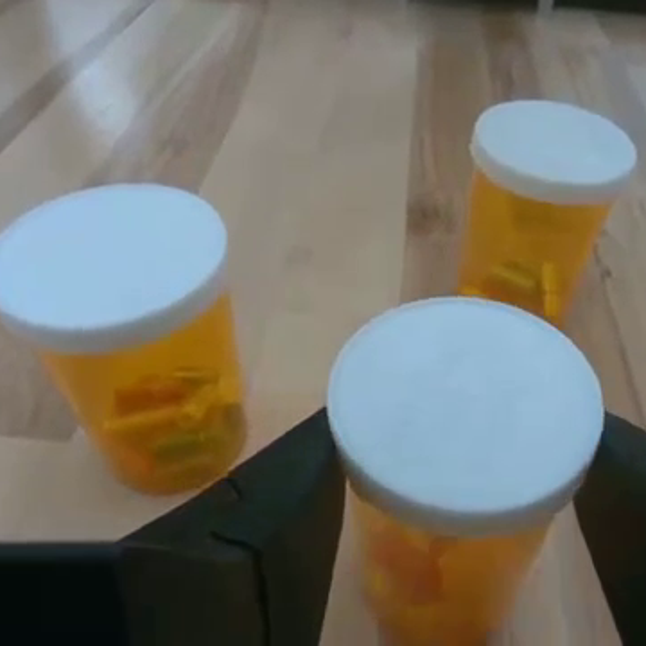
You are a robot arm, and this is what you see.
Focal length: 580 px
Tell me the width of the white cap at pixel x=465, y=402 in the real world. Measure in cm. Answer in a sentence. The white cap at pixel x=465, y=402 has a width of 4.4cm.
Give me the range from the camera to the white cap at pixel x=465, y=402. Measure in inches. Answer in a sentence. Along the camera's viewing axis, the white cap at pixel x=465, y=402 is 3.7in out.
